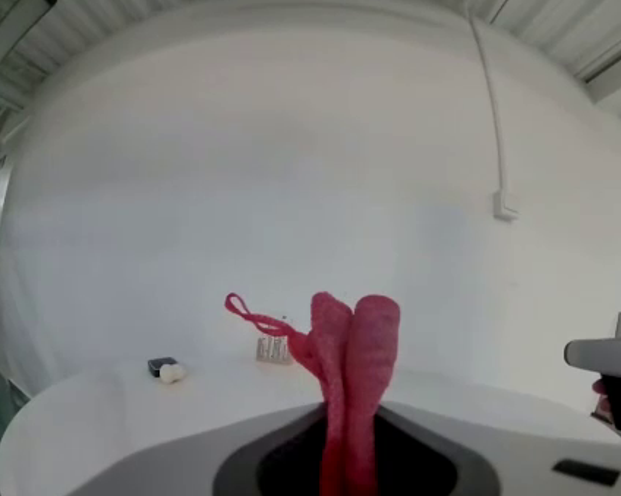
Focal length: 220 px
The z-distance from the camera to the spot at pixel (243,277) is 25 in.
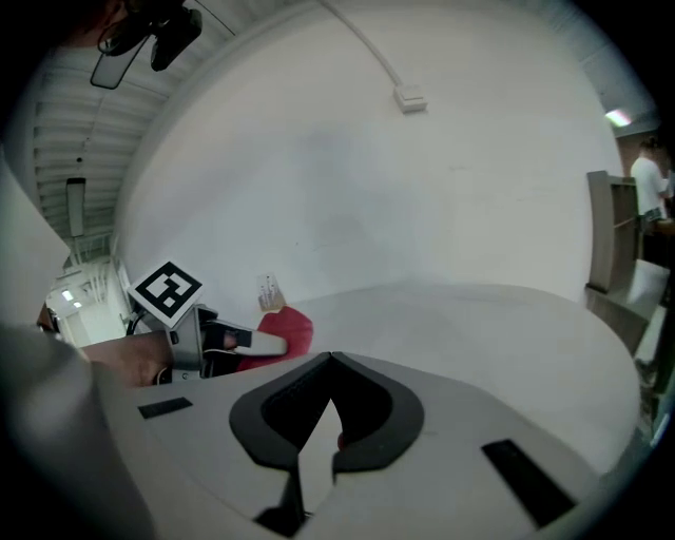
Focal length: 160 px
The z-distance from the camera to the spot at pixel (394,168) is 16 in.
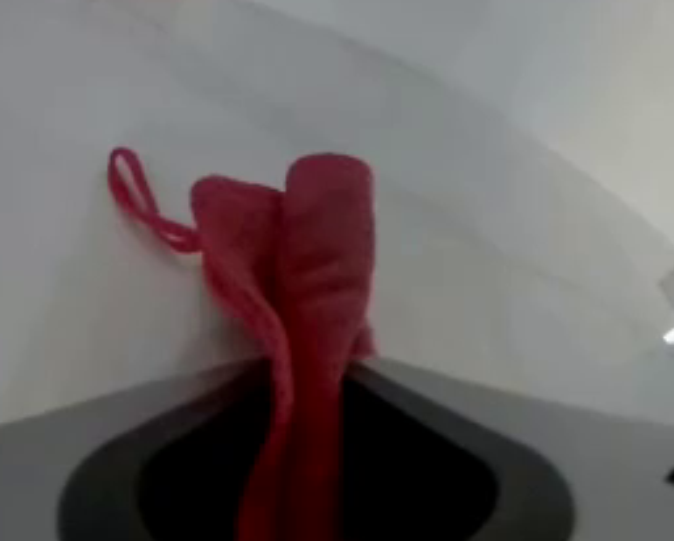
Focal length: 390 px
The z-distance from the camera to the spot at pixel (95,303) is 4 in.
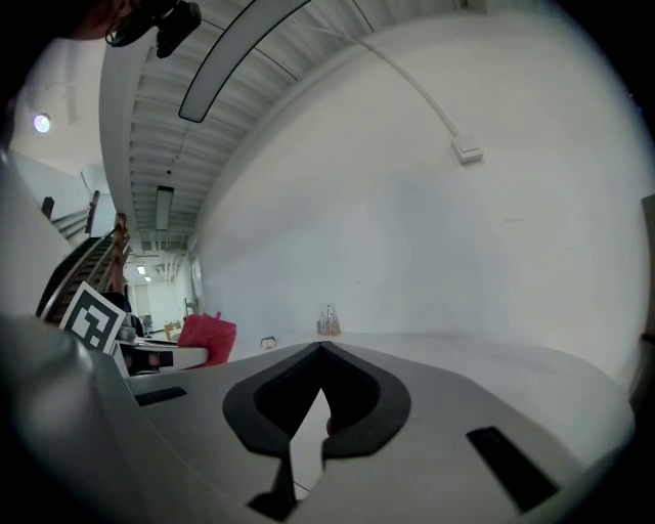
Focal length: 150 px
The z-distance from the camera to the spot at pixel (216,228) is 62 in.
